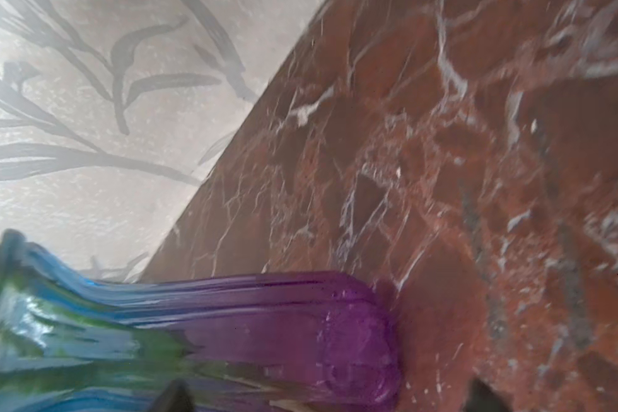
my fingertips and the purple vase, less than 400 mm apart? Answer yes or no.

Yes

